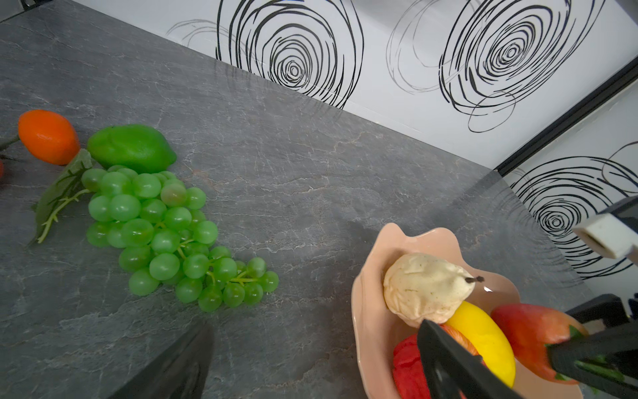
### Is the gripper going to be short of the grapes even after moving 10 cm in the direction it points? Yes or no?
No

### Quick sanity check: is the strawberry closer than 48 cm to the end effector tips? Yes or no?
Yes

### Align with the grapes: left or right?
Left

